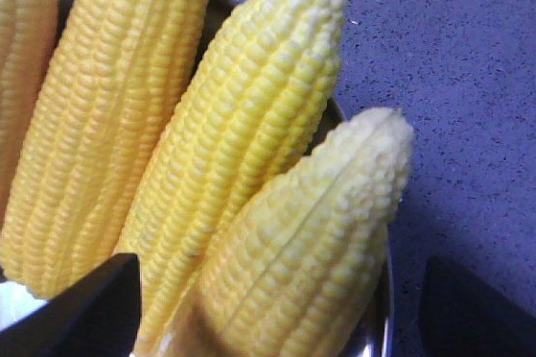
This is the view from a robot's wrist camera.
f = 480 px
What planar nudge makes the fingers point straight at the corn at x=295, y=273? Right 0.2 cm, up 0.8 cm
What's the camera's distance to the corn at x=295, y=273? 11.3 cm
